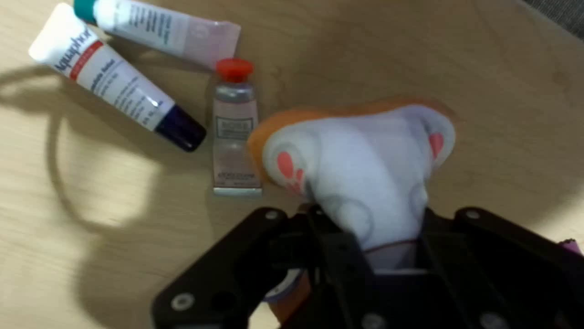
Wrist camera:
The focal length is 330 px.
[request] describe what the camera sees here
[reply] A black gripper is at a white and orange plush-looking item with pink paw-pad markings, with three small tubes lying to its left.
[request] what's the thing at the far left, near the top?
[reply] It's a white Aquaphor tube with a dark blue cap.
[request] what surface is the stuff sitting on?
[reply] It's on a light wood-grain tabletop.
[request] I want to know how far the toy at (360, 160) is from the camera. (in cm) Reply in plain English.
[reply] 12.8cm, roughly.
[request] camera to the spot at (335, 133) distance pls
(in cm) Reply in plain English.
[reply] Approximately 13.4cm.
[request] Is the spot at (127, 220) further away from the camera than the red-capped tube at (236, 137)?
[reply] yes
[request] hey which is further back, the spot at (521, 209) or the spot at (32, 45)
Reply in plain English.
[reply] I'd go with the spot at (521, 209).
